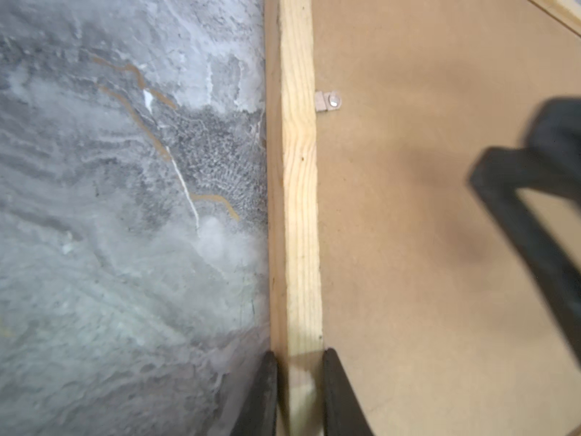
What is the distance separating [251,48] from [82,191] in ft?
0.277

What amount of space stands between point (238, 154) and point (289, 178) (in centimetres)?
2.8

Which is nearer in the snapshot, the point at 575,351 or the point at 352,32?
the point at 575,351

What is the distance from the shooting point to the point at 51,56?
0.277ft

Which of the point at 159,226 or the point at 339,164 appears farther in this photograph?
the point at 339,164

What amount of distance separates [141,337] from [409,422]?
0.405 feet

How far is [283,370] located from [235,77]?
11.0 centimetres

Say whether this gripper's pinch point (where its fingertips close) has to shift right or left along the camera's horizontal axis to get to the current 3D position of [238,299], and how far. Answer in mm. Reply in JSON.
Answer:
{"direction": "left", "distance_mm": 24}

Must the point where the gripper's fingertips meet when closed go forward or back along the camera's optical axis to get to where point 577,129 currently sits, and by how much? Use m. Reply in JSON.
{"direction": "back", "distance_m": 0.037}

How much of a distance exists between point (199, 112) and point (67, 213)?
0.055 m

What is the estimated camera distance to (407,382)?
114mm

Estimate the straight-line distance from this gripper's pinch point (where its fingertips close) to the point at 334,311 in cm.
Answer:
2.7

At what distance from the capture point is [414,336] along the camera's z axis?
4.59 inches

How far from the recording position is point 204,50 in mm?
103

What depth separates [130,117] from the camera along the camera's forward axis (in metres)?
0.091

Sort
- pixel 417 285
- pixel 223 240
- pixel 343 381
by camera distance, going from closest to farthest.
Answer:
pixel 343 381 → pixel 223 240 → pixel 417 285

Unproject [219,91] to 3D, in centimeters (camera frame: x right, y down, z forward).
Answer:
(-2.9, -4.9, 10.4)

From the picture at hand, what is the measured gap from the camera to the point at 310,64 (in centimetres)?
9.8

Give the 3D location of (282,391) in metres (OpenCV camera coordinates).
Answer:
(-0.002, 0.048, 0.072)

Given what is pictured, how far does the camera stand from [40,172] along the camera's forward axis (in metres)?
0.081

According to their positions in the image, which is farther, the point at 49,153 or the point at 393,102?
the point at 393,102

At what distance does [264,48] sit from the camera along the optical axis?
11.3 cm

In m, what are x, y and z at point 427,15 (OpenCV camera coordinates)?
(0.080, -0.110, 0.143)

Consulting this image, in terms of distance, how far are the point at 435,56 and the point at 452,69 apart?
0.015 m

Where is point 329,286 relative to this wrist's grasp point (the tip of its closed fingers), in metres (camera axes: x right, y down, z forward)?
(0.015, -0.025, 0.015)

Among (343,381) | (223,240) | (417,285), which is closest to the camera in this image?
(343,381)

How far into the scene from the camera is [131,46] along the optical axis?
9.3 centimetres
